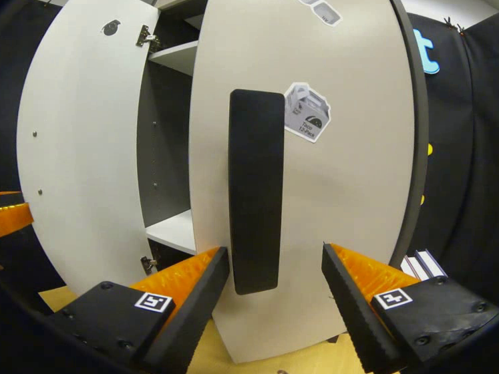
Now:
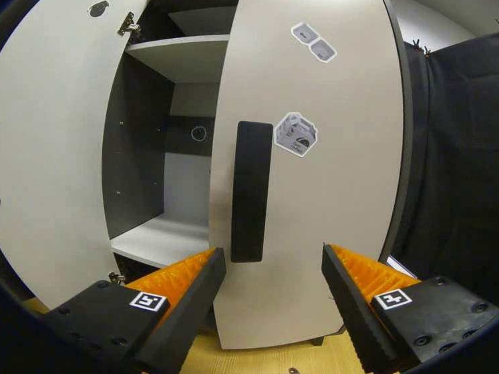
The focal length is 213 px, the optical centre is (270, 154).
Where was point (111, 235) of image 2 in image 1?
[146, 223]
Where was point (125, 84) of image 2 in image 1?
[153, 89]
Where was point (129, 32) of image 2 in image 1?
[148, 42]
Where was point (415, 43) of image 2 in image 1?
[447, 21]
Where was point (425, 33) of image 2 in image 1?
[456, 12]
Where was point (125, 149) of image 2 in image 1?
[161, 146]
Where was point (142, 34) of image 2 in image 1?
[162, 42]
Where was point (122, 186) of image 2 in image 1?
[159, 179]
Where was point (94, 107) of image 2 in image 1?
[125, 111]
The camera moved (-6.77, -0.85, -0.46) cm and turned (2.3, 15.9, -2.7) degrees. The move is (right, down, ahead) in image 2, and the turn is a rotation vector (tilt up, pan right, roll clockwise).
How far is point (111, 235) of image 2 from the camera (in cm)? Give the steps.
In image 1: (146, 223)
Lens distortion: too large to triangulate
Depth ≈ 30.9 cm
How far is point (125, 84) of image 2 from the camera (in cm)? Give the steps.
In image 1: (153, 89)
Lens distortion: too large to triangulate
Depth ≈ 33.5 cm
